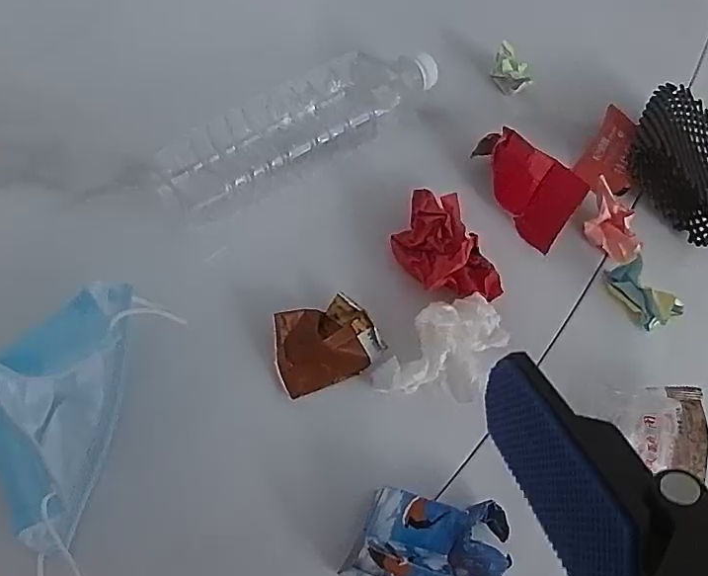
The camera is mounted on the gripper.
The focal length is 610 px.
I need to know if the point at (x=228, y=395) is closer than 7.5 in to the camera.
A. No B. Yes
A
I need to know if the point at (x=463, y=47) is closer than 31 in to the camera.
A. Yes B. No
A
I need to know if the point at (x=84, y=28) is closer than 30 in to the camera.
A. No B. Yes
B
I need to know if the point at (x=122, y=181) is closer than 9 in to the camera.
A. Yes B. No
B
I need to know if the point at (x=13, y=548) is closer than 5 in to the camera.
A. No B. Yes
A
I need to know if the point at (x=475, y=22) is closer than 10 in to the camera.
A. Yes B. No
B
